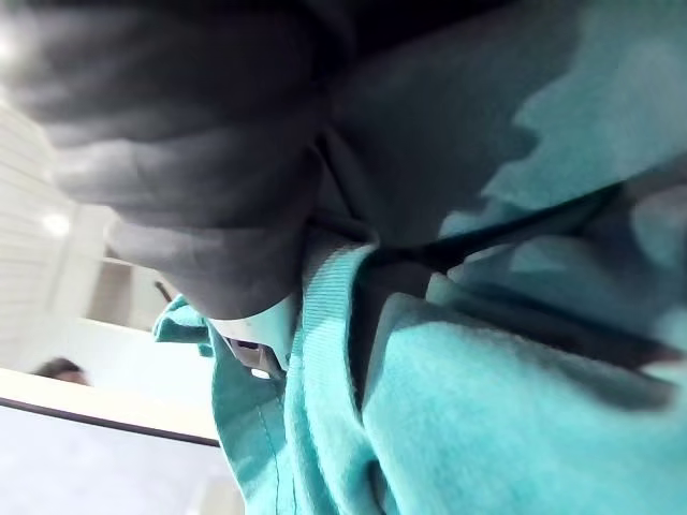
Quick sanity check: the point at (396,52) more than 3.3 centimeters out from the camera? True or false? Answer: true
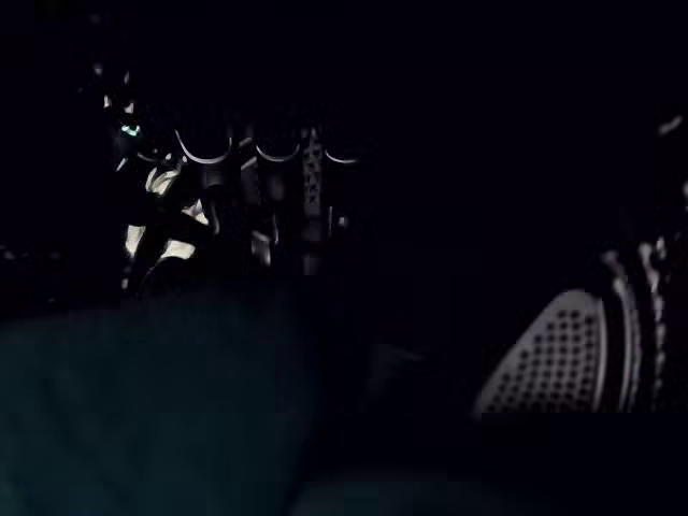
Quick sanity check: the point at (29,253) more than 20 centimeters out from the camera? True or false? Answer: false
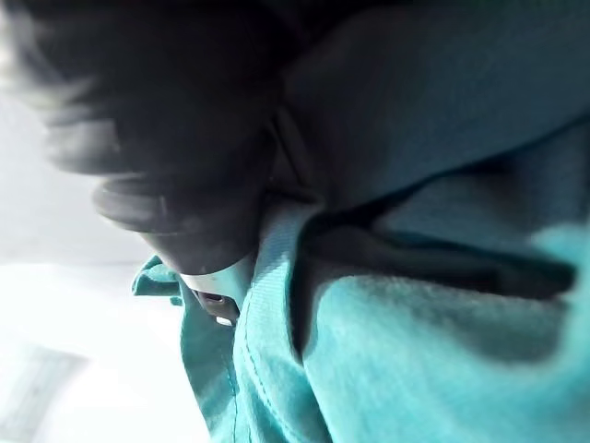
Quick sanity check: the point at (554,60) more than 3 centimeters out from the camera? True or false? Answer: true
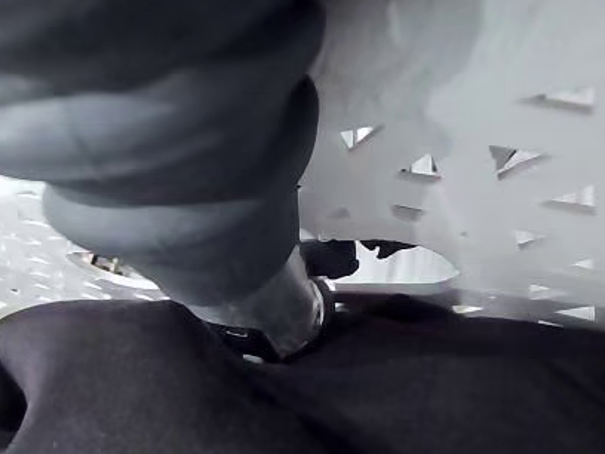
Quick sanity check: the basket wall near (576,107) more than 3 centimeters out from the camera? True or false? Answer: true
